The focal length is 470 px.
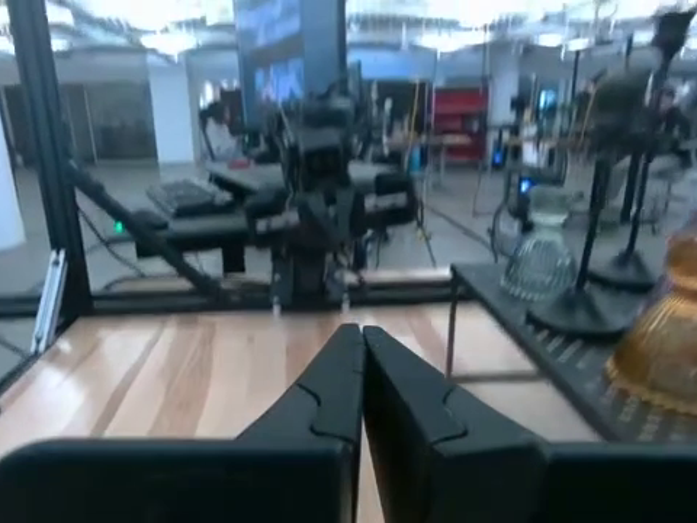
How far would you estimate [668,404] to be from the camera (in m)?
0.267

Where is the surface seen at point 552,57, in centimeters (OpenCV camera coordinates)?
(193.0, -194.2, 463.7)

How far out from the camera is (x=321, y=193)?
1.719 feet

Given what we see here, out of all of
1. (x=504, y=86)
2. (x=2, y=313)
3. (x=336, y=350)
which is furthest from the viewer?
(x=504, y=86)

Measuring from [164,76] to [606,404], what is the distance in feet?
15.028

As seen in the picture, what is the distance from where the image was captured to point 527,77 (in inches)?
183.88

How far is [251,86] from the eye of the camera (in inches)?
53.80

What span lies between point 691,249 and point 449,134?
4741 millimetres

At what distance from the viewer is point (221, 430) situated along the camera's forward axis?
450 millimetres

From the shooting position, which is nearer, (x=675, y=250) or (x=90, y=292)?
(x=675, y=250)

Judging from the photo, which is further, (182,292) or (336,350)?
(182,292)

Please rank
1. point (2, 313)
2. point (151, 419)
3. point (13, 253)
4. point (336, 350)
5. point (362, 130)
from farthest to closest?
point (13, 253) > point (2, 313) > point (362, 130) > point (151, 419) > point (336, 350)

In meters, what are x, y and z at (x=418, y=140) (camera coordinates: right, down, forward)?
(0.684, -1.198, 4.752)

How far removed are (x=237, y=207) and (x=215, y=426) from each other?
756 mm

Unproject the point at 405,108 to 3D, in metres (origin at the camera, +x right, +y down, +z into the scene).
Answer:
(0.545, -1.484, 4.647)

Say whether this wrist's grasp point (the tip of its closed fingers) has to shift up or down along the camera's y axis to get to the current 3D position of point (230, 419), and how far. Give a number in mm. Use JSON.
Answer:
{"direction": "down", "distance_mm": 139}

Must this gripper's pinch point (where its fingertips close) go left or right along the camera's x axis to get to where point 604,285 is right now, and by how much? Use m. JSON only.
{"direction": "right", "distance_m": 0.234}

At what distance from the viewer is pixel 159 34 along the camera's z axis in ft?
13.211

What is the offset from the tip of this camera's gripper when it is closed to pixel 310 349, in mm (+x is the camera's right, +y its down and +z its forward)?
(-54, 94, 501)

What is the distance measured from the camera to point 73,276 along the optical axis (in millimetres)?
679

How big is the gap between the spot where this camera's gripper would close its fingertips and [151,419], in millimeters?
432

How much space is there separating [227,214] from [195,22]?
3.717 metres

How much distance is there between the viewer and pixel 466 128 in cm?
476.7

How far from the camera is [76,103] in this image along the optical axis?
4.051 metres

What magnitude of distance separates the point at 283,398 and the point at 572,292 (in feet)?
1.128

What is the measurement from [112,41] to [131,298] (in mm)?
4164

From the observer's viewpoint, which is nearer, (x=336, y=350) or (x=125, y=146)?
(x=336, y=350)
